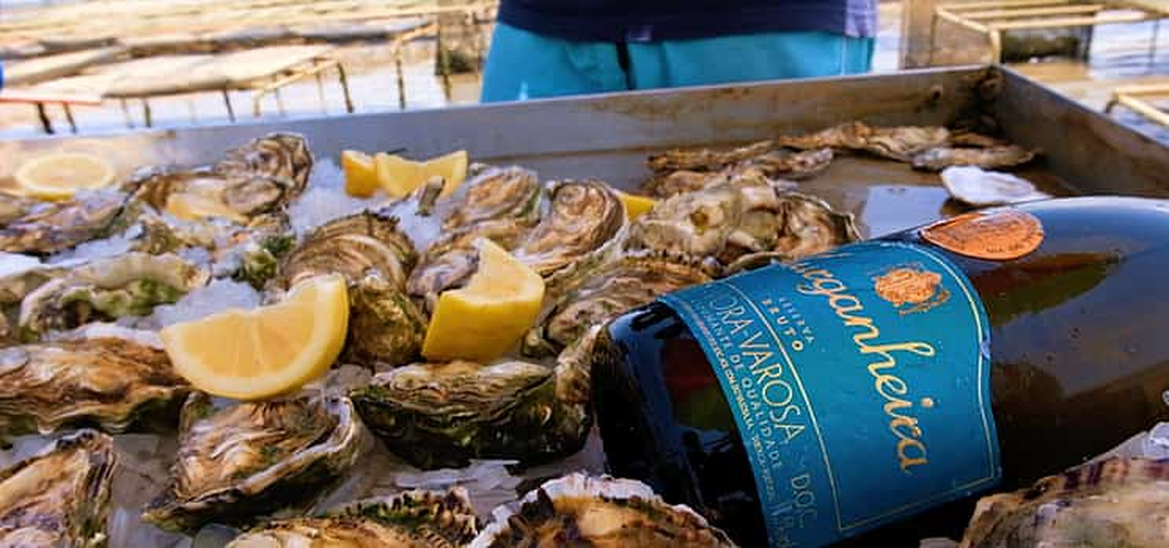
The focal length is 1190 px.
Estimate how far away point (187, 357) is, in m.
0.48
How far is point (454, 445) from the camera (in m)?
0.45
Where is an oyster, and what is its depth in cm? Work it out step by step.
Position in the image: (483, 410)
Opposite edges: (363, 416), (586, 401)
Apparent size = sqrt((586 - 363)^2 + (416 - 401)^2) = 224 px
Real size ≈ 8.5 cm
Depth = focal length * real size / apparent size = 1190 * 8.5 / 224 = 45.2 cm
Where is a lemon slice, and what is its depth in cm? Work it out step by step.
Position in the image: (264, 343)
Opposite edges: (175, 369), (348, 316)
Apparent size = sqrt((348 - 175)^2 + (369 - 316)^2) = 181 px
Real size ≈ 7.4 cm
Depth = focal length * real size / apparent size = 1190 * 7.4 / 181 = 48.7 cm
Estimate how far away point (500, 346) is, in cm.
51.0
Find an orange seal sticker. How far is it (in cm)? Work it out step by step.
Position in the image: (987, 234)
Opposite edges: (921, 236), (1042, 234)
Apparent size = sqrt((1042 - 921)^2 + (236 - 234)^2) = 121 px
Real size ≈ 4.6 cm
Depth = focal length * real size / apparent size = 1190 * 4.6 / 121 = 45.2 cm
